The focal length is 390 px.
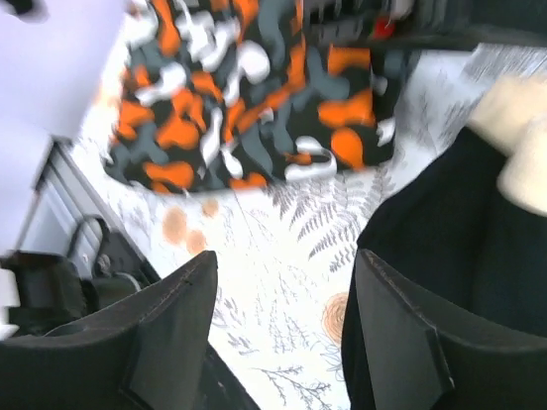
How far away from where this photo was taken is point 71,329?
78mm

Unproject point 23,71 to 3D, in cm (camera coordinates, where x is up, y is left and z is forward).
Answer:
(17.4, 32.6, 51.9)

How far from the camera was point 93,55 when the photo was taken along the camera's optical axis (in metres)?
0.561

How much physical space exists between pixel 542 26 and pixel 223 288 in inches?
12.09

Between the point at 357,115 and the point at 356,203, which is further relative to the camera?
the point at 356,203

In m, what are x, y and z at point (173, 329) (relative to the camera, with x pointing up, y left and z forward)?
(-0.030, 0.024, 0.095)

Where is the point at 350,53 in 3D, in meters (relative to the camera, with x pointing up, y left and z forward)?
(0.098, -0.050, 0.251)

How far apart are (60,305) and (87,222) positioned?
220 mm

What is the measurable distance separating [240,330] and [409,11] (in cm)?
29.3

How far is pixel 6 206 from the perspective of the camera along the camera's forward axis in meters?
0.609

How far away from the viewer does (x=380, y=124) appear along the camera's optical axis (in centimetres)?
25.8

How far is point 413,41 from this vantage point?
13.9 centimetres

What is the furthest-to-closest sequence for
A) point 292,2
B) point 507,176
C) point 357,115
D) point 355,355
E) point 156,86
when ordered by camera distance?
point 156,86
point 292,2
point 355,355
point 357,115
point 507,176

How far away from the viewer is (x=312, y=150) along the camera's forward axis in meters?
0.285

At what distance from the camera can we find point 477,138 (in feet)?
0.757

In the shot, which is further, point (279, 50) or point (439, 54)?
point (279, 50)

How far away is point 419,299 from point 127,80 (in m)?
0.436

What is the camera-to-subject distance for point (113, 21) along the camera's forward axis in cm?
55.0

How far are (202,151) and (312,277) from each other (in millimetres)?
157

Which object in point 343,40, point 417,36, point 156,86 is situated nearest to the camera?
point 417,36

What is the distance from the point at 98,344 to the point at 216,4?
382 millimetres

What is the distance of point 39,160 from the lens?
602mm

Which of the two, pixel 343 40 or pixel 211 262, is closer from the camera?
pixel 211 262
